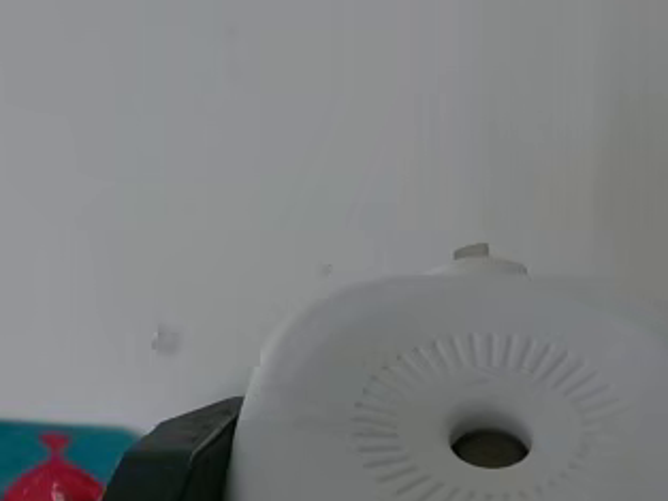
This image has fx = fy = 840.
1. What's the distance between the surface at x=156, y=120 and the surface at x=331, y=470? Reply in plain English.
The estimated distance from the surface at x=331, y=470 to the surface at x=156, y=120 is 178mm.
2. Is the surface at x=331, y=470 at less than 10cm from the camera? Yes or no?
yes
